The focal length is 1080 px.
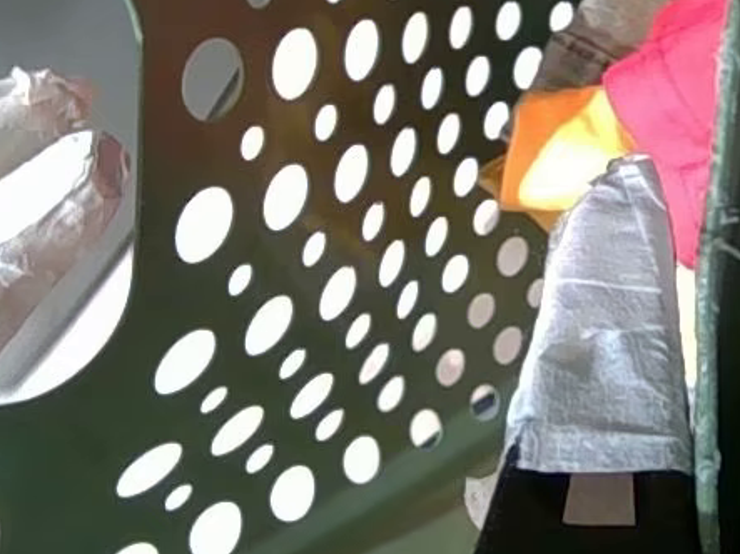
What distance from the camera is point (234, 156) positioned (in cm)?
25.1

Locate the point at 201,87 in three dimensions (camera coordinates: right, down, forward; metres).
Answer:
(-0.035, -0.040, 0.239)

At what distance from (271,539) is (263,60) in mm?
123

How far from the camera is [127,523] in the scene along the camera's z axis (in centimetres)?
26.0

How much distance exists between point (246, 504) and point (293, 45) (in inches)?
4.49

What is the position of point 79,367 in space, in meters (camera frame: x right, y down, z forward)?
(-0.058, 0.018, 0.241)

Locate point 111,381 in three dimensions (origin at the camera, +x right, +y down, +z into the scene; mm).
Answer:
(-53, 22, 247)

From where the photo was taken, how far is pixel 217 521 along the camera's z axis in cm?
27.7

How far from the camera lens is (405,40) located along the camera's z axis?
277 millimetres

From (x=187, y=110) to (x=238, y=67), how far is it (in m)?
0.015

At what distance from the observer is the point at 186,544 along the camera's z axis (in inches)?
10.74

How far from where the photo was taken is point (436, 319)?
0.314 meters

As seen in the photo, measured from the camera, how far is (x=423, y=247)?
0.986 ft

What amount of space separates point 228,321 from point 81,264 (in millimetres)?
44

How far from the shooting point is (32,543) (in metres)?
0.245

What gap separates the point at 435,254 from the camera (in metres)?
0.306
